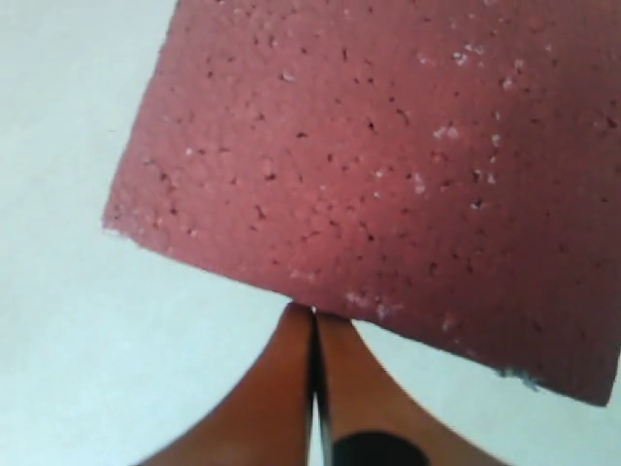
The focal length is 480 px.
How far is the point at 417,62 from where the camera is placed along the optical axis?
3.78 inches

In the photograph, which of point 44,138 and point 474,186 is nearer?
point 474,186

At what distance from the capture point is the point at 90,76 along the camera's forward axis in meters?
0.253

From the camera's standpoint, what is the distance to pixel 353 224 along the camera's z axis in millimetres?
97

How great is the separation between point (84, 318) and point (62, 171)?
0.246 ft

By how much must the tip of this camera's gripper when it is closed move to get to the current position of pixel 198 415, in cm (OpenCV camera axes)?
(-5.4, 6.5, 10.9)

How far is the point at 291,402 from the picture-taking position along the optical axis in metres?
0.074

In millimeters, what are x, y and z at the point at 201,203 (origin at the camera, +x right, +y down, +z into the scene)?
(-23, -2, 101)

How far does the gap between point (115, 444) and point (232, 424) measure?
19.3 centimetres

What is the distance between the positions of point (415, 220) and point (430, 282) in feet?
0.041

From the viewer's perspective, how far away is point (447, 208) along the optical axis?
0.095m

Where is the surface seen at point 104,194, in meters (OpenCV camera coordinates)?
(-0.103, -0.008, 0.243)

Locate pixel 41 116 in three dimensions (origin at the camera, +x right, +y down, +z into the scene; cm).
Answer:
(-13.8, -4.8, 24.9)

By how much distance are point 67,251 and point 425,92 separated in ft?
0.678

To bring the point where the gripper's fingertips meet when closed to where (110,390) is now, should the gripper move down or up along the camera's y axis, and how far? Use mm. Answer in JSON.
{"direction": "down", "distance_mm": 53}

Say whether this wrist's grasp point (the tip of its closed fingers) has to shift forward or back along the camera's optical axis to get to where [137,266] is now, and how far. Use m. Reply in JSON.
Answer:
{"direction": "forward", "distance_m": 0.119}

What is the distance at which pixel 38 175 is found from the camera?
0.799ft

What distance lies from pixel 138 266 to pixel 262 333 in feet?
0.230

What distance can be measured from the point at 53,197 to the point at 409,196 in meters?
0.209

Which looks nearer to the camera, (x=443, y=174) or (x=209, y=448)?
(x=209, y=448)

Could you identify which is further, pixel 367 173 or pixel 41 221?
pixel 41 221

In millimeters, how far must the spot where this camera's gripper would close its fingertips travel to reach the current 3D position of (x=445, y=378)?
142

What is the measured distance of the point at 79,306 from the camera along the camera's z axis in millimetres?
234

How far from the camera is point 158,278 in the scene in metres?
0.238

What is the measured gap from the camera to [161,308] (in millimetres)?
236

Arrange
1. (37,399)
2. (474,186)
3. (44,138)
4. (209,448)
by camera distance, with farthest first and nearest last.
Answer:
(44,138) → (37,399) → (474,186) → (209,448)

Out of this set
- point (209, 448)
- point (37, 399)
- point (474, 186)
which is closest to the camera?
point (209, 448)
